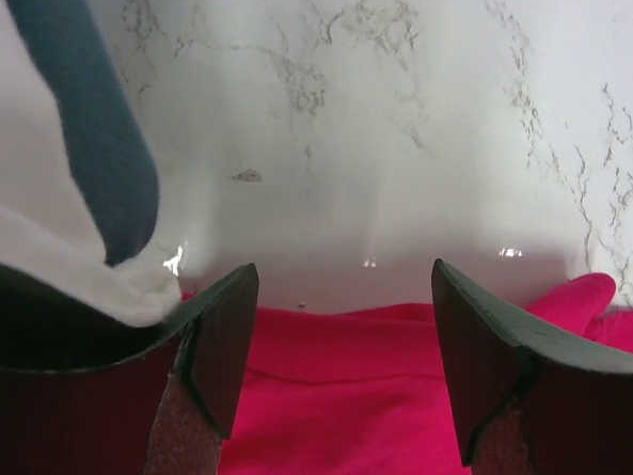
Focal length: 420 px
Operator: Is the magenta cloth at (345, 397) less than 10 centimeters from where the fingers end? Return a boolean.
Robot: True
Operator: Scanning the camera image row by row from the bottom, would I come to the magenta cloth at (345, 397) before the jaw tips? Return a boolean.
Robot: True
